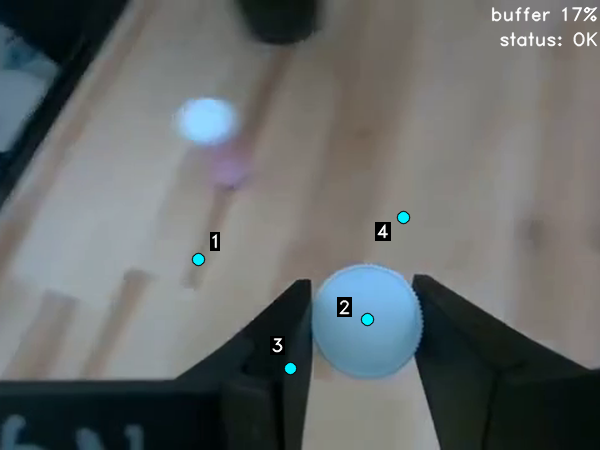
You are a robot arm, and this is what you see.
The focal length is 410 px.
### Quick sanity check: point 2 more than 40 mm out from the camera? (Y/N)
Y.

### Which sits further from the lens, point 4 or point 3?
Point 4.

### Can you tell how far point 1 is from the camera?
247 mm.

